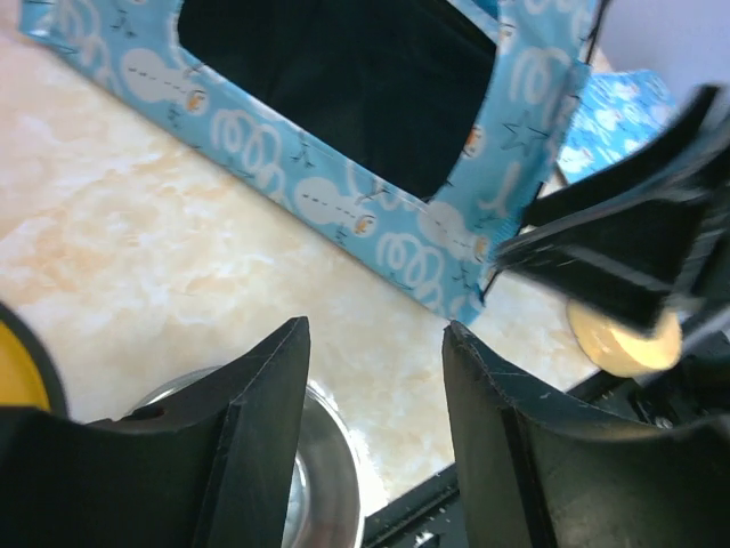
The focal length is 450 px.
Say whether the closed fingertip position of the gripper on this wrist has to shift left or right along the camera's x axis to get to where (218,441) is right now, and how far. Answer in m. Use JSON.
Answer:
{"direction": "left", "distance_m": 0.024}

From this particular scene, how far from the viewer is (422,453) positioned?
0.313m

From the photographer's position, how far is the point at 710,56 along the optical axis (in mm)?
627

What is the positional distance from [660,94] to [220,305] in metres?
0.722

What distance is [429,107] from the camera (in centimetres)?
43.3

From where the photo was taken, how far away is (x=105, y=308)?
0.263 metres

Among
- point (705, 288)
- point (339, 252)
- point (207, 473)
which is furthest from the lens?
point (339, 252)

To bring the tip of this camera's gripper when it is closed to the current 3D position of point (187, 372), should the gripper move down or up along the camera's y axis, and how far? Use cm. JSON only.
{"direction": "down", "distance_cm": 4.0}

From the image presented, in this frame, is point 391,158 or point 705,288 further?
point 391,158

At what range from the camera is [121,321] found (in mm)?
264

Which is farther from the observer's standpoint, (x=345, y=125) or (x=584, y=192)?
(x=345, y=125)

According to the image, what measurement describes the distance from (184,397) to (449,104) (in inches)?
16.84

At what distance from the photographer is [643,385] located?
16.86 inches

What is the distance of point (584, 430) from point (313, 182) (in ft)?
0.894

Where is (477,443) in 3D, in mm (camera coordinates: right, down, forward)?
(23, 37, 97)

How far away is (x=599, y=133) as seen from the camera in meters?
0.553

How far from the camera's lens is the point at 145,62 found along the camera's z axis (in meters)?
0.291

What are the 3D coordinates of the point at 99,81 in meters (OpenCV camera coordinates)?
(-0.189, -0.134, 0.306)

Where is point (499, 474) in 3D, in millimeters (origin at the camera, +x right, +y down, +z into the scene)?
(23, 36, 80)

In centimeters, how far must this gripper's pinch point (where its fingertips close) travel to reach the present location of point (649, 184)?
12.9

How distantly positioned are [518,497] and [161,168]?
314mm

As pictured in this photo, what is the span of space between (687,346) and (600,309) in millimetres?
367

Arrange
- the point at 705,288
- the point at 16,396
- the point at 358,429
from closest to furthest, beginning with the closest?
the point at 705,288, the point at 16,396, the point at 358,429

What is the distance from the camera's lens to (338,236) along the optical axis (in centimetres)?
32.8

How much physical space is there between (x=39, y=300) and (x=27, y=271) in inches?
0.75

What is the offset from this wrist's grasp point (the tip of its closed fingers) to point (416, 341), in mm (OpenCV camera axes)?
(35, 33, 196)

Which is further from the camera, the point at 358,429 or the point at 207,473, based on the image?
the point at 358,429
